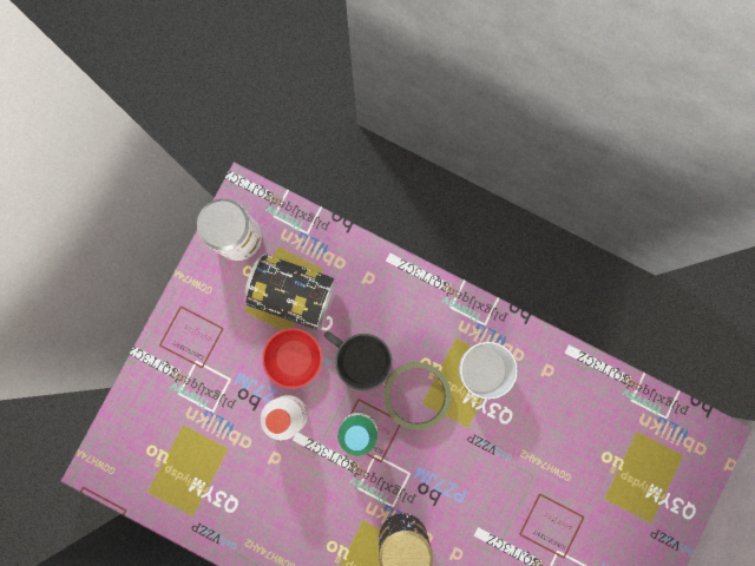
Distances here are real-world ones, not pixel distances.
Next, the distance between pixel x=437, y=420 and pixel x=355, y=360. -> 13.8 cm
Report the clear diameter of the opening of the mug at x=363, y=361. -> 6.9 cm
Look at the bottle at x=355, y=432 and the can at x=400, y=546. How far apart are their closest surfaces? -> 9.7 cm
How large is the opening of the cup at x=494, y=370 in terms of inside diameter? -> 7.1 cm
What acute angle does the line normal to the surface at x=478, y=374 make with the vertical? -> 0 deg
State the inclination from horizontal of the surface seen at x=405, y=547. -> 0 deg
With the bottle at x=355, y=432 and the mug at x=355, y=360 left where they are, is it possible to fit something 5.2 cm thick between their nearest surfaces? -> no
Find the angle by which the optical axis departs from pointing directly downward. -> 5 deg
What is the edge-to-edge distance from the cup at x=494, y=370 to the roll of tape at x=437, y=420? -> 1.7 cm
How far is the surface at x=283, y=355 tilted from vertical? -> 89 deg
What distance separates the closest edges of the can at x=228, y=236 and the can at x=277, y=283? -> 1.5 cm
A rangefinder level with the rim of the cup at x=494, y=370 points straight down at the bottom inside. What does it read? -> 6.5 cm
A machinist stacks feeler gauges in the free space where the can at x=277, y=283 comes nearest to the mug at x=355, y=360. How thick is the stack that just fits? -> 0.7 cm
